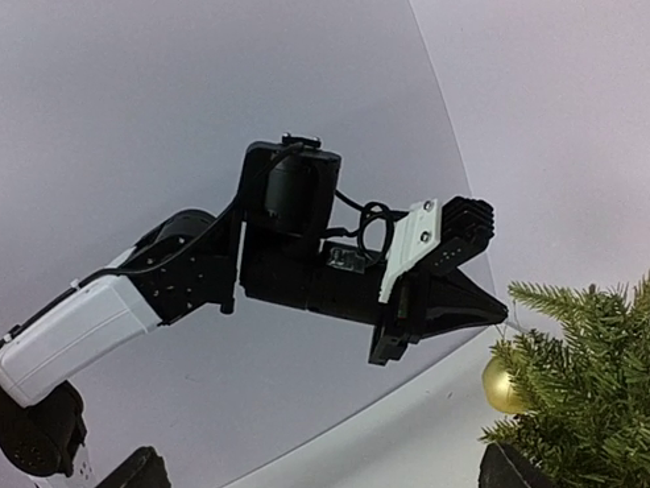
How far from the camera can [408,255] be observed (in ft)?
0.937

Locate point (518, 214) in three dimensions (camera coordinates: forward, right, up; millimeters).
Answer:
(696, 317, 48)

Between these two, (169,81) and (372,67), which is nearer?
(169,81)

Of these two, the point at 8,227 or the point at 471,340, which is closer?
the point at 8,227

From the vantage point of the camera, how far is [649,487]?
198mm

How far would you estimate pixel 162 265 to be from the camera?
311mm

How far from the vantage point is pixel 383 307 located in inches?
12.68

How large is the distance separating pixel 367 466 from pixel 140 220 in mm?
506

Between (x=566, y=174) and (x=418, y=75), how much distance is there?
0.289m

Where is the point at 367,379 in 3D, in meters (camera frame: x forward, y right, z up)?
(0.779, 0.075, -0.240)

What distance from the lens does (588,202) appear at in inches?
21.66

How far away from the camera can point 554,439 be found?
0.241m

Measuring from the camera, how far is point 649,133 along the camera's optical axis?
41.6 centimetres

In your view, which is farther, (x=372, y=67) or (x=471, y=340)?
(x=471, y=340)

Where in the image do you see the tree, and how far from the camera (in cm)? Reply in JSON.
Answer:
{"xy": [633, 402], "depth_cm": 19.9}

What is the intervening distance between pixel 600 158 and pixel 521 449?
41.2 cm

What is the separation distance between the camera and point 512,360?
0.305 metres

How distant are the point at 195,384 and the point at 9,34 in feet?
1.902
